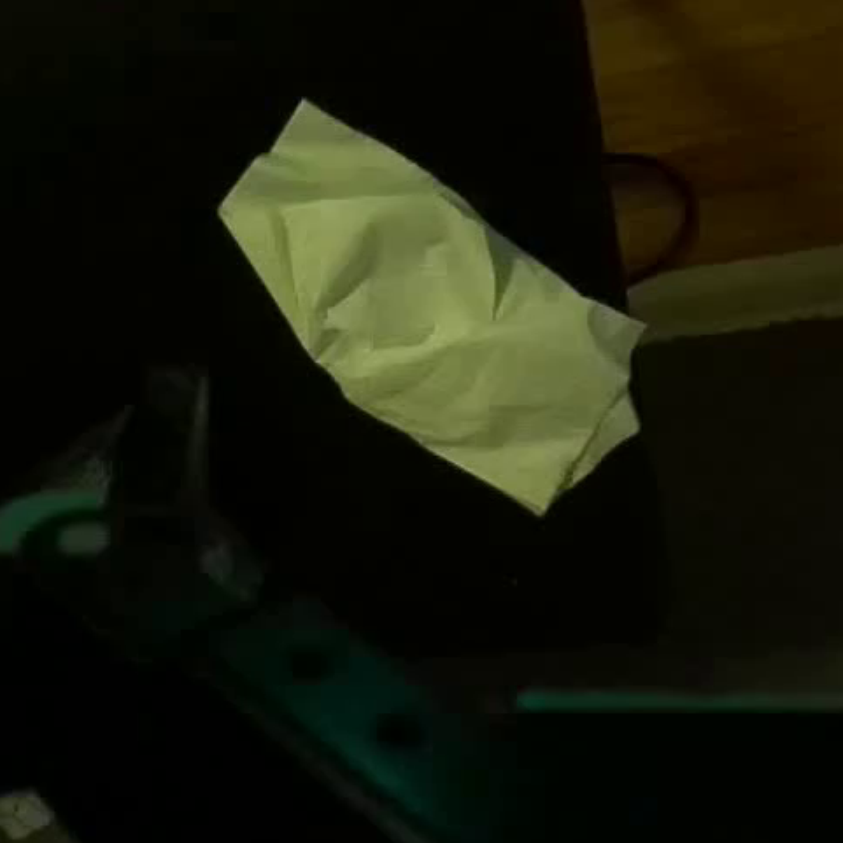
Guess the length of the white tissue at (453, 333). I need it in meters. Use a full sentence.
The longest side of the white tissue at (453, 333) is approximately 0.219 m.
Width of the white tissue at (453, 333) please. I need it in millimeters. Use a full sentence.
To fit around the white tissue at (453, 333), the fingers should spread 110 mm.
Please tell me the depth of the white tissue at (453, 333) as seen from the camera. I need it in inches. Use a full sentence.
The camera sees the white tissue at (453, 333) at a depth of 24.1 in.
